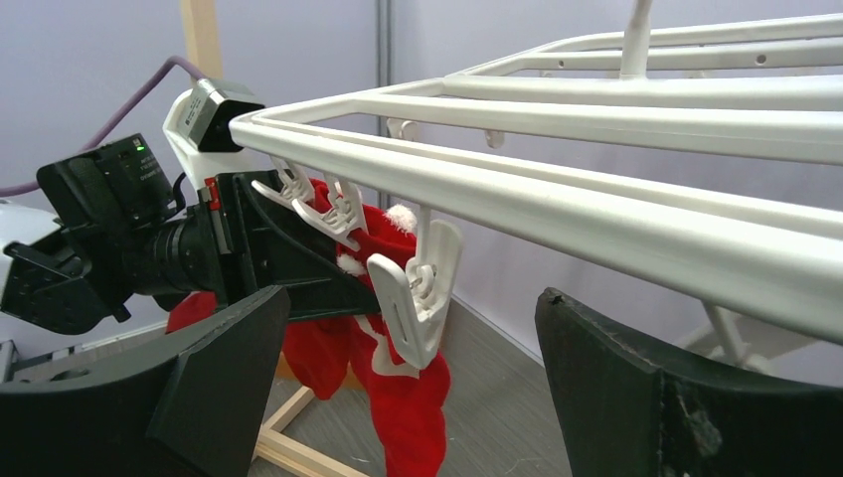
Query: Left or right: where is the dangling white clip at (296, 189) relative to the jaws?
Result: left
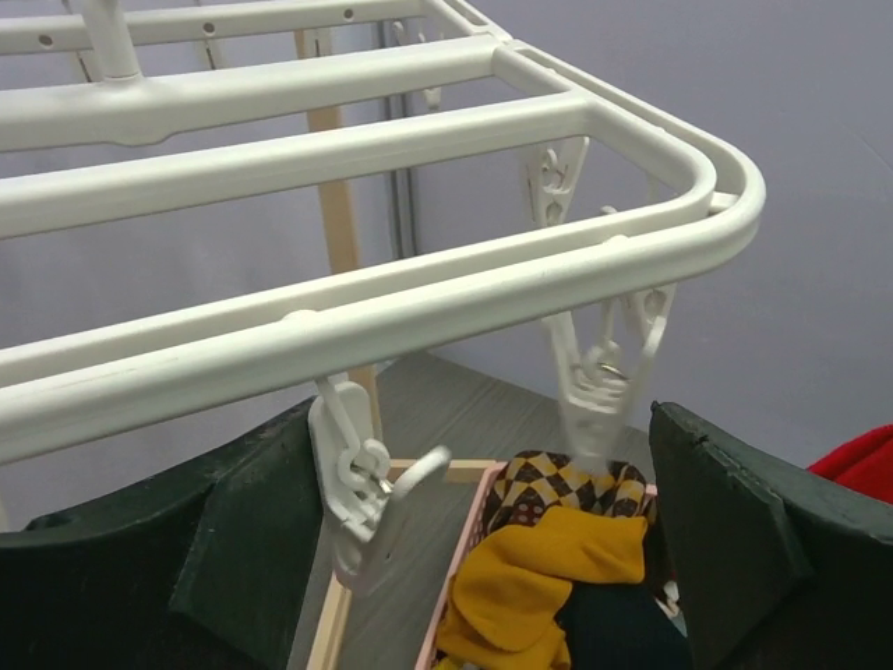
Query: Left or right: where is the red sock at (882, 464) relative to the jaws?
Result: right
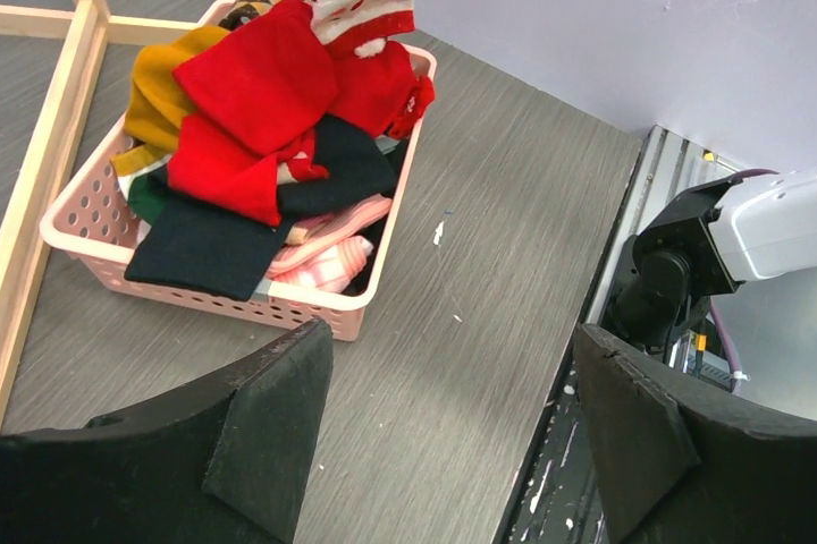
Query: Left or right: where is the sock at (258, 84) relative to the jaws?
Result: left
